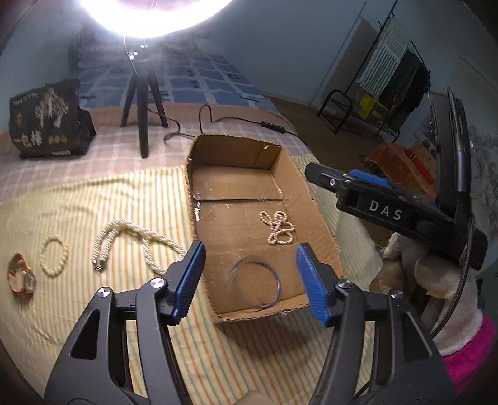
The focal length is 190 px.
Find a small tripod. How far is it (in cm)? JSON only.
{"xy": [144, 76], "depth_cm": 24.3}
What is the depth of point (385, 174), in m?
1.332
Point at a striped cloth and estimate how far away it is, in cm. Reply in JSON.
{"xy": [275, 356], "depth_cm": 17.4}
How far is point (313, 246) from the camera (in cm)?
26.8
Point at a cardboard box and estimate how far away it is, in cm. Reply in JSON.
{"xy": [237, 178], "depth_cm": 33.6}
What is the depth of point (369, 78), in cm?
134.9
